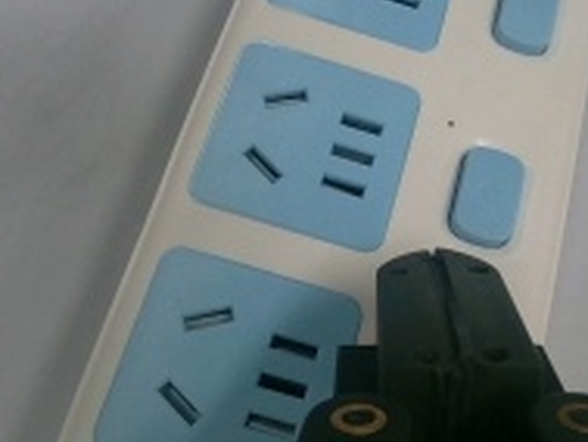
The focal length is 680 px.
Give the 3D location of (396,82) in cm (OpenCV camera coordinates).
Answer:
(1.9, -2.5, 12.5)

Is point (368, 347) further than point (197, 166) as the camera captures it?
No

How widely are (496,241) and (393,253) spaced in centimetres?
1.8

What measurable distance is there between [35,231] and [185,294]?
5.0cm

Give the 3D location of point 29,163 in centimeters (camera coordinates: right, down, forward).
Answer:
(-5.5, -1.2, 15.0)

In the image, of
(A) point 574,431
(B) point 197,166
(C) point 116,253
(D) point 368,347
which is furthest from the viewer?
(C) point 116,253

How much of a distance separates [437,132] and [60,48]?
90 mm

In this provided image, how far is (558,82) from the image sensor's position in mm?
127

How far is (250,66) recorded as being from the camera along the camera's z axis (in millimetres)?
125

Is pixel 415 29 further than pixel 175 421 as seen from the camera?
Yes

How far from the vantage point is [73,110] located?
6.10 inches

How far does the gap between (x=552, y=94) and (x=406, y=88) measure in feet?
0.094

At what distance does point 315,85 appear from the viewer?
0.125 metres

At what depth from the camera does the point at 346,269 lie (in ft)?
0.368

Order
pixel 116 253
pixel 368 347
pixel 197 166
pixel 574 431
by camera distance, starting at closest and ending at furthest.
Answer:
1. pixel 574 431
2. pixel 368 347
3. pixel 197 166
4. pixel 116 253

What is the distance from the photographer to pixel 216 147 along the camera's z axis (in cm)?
11.9

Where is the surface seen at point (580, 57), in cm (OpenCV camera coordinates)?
(5.7, -3.2, 13.0)

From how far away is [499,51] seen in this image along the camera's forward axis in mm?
129

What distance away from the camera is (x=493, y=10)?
0.434 ft

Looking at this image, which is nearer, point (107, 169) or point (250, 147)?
point (250, 147)

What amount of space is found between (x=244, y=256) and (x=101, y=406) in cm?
3.2

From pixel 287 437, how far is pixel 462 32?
0.082 meters

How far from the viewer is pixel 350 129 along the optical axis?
0.121 meters
